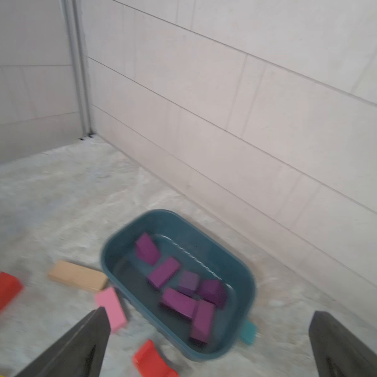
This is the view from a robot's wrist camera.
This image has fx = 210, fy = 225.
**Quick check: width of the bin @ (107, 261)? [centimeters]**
Best guess: 17.6 cm.

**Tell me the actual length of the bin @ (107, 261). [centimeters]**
25.7 cm end to end.

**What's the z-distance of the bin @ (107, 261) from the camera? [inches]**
Somewhere near 14.4 in.

